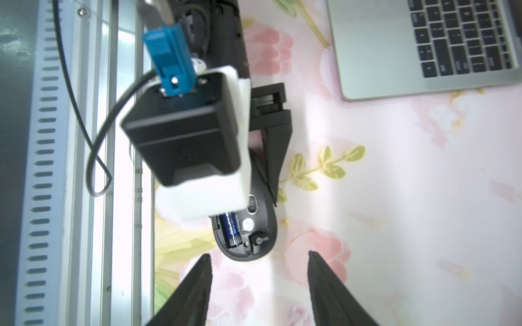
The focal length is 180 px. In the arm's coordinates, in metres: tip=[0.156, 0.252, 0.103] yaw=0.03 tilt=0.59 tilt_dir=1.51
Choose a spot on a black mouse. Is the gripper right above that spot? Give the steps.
Black mouse: at (245, 230)
Going straight down, the gripper lands at: (255, 231)
Offset right in the image ≈ -0.008 m
Offset up in the image ≈ 0.000 m
Image right, in the arm's axes = (cos(yaw), sin(yaw)) = (cos(0.03), sin(0.03)) = (1.000, 0.030)
Image up, in the arm's axes = (-sin(yaw), cos(yaw)) = (-0.030, 1.000)
Move = offset right * image right + offset up * image up = -0.008 * (1.000, 0.030) + 0.000 * (-0.030, 1.000) = (-0.008, 0.000) m
Goal = tip + move = (0.156, 0.252) + (-0.008, 0.000) = (0.148, 0.252) m
Length of the move = sqrt((-0.008)^2 + 0.000^2) = 0.008 m
Lined up (within 0.02 m)? 0.008 < 0.02, so yes
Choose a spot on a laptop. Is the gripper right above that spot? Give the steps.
Laptop: at (410, 46)
Going straight down, the gripper lands at: (255, 231)
Offset right in the image ≈ 0.176 m
Offset up in the image ≈ 0.183 m
Image right, in the arm's axes = (cos(yaw), sin(yaw)) = (cos(0.03), sin(0.03)) = (1.000, 0.030)
Image up, in the arm's axes = (-sin(yaw), cos(yaw)) = (-0.030, 1.000)
Move = offset right * image right + offset up * image up = 0.176 * (1.000, 0.030) + 0.183 * (-0.030, 1.000) = (0.171, 0.188) m
Goal = tip + move = (0.156, 0.252) + (0.171, 0.188) = (0.327, 0.440) m
Length of the move = sqrt(0.171^2 + 0.188^2) = 0.254 m
Lined up (within 0.02 m)? 0.254 >= 0.02, so no
